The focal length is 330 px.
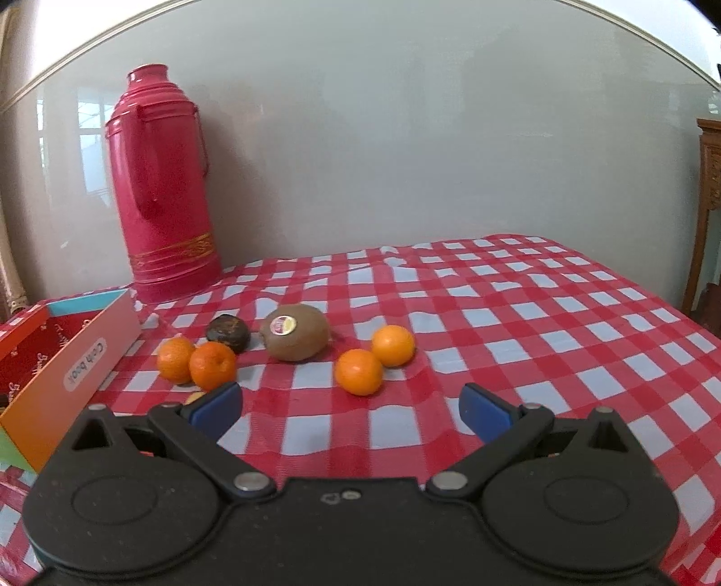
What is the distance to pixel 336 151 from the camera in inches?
19.89

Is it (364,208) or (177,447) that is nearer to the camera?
(177,447)

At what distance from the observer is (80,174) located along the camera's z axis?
47.4cm

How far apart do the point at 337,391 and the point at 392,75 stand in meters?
0.50

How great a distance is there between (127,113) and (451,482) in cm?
46.0

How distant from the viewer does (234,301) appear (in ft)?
1.31

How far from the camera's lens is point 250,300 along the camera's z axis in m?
0.39

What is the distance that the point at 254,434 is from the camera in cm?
19.8

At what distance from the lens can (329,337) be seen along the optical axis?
0.28 metres

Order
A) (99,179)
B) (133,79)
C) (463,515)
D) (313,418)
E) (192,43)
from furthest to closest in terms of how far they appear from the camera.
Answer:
(99,179) > (192,43) > (133,79) > (313,418) > (463,515)

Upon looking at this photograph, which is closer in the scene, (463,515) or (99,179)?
(463,515)

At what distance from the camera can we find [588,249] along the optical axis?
580 millimetres

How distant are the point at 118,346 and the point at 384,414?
0.28 metres

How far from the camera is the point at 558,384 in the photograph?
0.672 feet

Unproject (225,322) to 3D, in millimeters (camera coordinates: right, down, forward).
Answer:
(-117, 16, 297)

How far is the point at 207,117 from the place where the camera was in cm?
46.6

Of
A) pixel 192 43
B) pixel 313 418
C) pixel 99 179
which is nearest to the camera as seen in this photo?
pixel 313 418

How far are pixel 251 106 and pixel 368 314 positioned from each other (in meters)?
0.40

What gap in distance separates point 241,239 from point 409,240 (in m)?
0.29

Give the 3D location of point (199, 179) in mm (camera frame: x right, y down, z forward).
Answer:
(-223, -186, 433)

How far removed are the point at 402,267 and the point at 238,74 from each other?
1.383 ft

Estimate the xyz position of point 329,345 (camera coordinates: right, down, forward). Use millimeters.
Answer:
(-19, 34, 290)

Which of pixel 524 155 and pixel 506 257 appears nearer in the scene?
pixel 506 257
